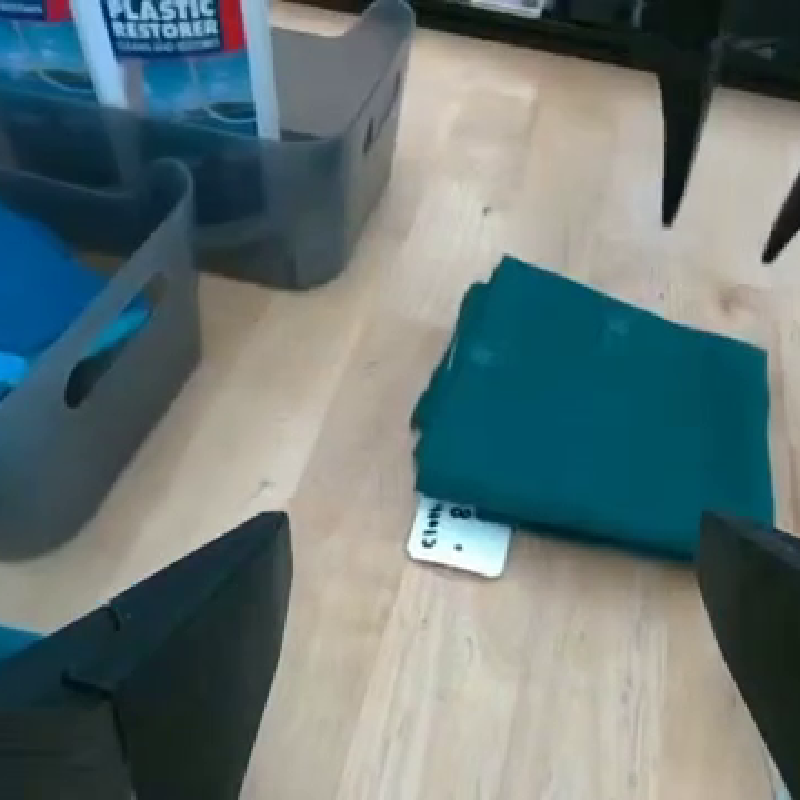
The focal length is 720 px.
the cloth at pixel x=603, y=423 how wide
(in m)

It's about 0.136 metres across.

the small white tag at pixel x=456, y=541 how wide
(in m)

It's about 0.024 metres across.

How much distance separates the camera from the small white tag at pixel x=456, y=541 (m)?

That's 0.260 metres.

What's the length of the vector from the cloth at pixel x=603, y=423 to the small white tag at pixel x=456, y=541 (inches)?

Around 2.9 inches.

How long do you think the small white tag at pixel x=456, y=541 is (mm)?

It's 35 millimetres long.

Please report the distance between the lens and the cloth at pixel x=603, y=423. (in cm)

Somewhere near 27.9 centimetres.

